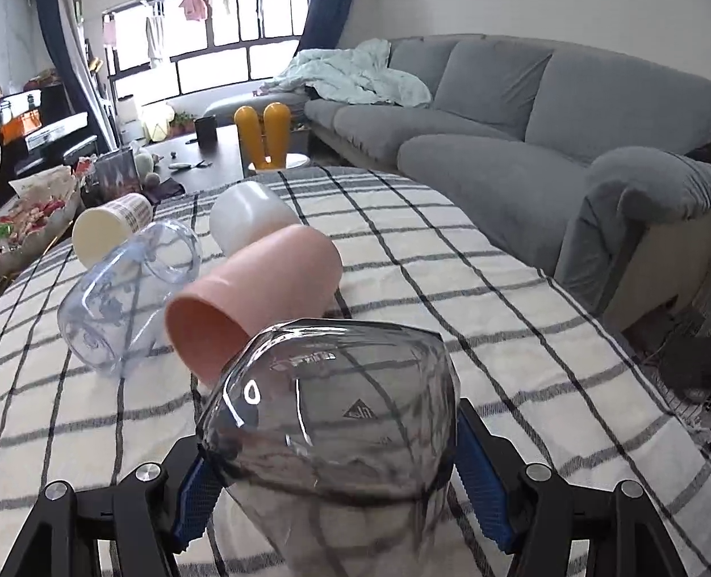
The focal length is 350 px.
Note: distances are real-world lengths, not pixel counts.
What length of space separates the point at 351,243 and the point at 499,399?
0.193 meters

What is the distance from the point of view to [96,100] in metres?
2.202

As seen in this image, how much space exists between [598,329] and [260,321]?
244 millimetres

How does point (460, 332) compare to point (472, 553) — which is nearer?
point (472, 553)

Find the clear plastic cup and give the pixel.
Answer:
(330, 416)

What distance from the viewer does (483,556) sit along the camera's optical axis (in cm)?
11.2

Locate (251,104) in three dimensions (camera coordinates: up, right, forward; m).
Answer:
(1.282, -0.701, 2.095)

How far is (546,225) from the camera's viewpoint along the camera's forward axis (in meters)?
0.588

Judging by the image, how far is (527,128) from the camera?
120.8 cm

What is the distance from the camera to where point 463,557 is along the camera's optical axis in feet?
0.368

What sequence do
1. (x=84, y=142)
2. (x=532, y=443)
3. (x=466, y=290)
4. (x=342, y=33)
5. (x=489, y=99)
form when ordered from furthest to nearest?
(x=342, y=33), (x=84, y=142), (x=489, y=99), (x=466, y=290), (x=532, y=443)

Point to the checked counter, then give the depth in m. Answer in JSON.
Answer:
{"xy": [517, 325], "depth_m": 0.230}

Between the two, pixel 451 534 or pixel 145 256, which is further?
pixel 145 256

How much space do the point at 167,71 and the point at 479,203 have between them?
15.009ft

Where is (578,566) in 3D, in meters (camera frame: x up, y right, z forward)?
(-0.126, 0.107, 0.097)

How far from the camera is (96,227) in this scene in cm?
26.4

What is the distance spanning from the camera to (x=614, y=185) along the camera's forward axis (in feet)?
1.250

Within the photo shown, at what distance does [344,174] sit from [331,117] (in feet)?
4.680

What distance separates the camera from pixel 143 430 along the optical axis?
0.161 meters
